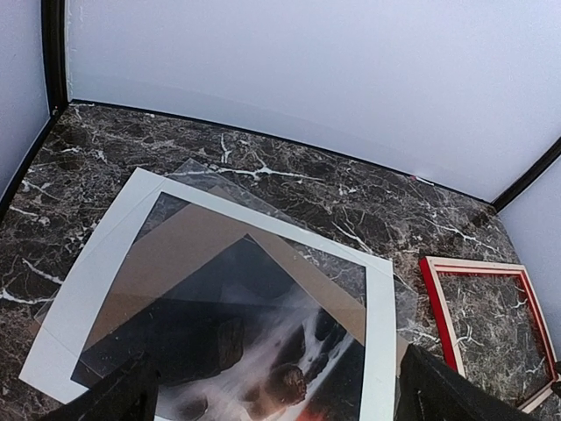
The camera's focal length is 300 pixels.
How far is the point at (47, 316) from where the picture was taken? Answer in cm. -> I'd say 23.2 cm.
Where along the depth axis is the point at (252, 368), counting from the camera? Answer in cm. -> Somewhere near 28.2 cm.
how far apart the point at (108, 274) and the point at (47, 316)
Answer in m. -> 0.083 m or so.
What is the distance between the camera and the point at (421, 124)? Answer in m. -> I'd say 0.552 m.
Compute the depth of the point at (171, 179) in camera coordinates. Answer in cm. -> 39.6 cm.
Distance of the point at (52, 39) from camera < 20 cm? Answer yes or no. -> no
